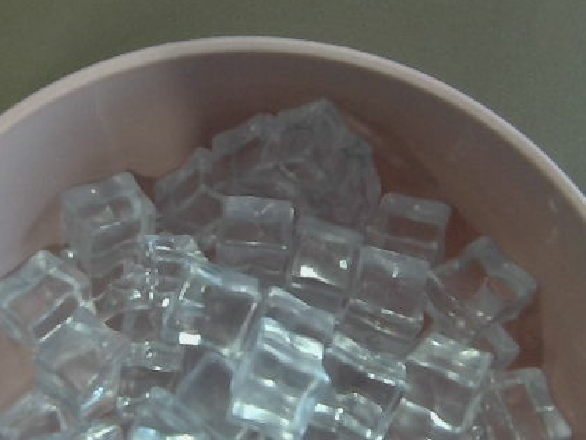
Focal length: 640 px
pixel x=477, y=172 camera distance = 17.4 cm
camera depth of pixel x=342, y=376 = 18.5 cm
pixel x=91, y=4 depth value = 24.7 cm
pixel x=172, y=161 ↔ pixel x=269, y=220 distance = 3.9 cm
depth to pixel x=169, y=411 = 18.9 cm
